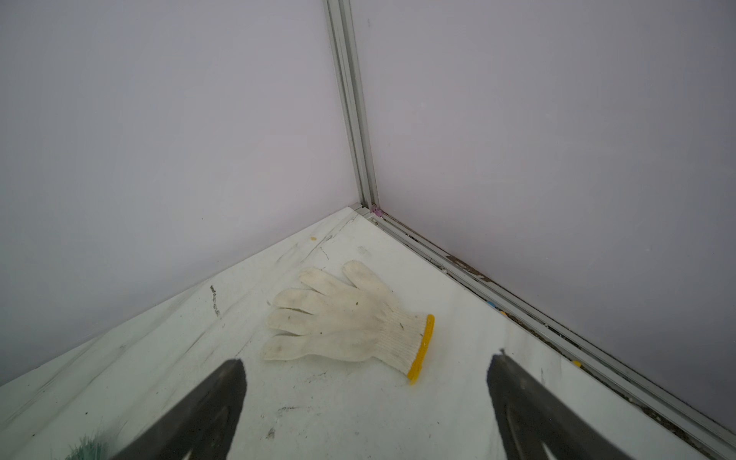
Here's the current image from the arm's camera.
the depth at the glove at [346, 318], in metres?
The glove at [346, 318] sits about 0.313 metres away.
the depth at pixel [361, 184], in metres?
Pixel [361, 184] sits about 0.561 metres away.
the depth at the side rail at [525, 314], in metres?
The side rail at [525, 314] sits about 0.291 metres away.
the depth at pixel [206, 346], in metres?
Pixel [206, 346] sits about 0.324 metres away.
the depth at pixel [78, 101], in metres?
Pixel [78, 101] sits about 0.302 metres away.
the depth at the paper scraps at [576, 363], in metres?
The paper scraps at [576, 363] sits about 0.243 metres away.
